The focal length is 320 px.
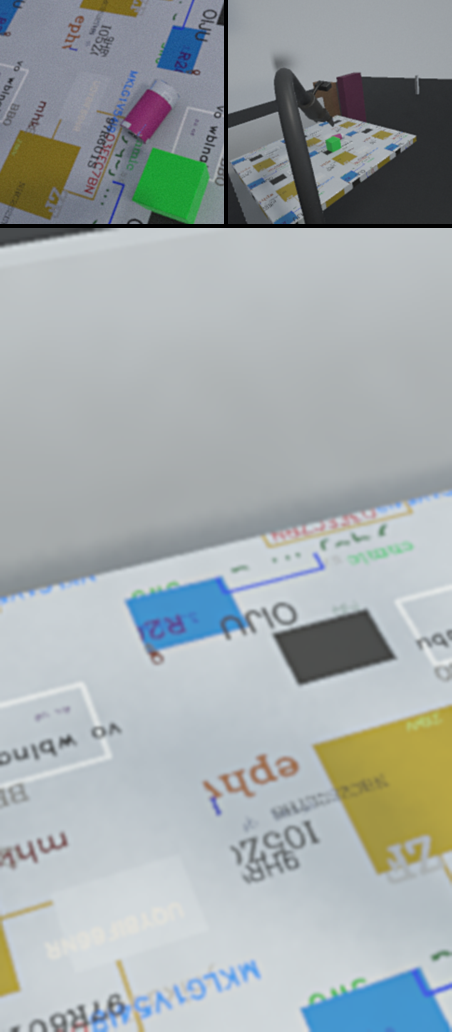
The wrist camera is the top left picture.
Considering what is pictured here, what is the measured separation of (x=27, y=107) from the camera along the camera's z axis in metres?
0.411

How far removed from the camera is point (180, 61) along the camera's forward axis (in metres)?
0.366

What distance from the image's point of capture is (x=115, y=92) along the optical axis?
378 millimetres

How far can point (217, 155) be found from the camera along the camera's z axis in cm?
30.3

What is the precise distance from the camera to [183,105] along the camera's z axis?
341 mm

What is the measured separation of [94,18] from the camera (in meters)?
0.437

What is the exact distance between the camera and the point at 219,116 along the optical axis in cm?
32.1
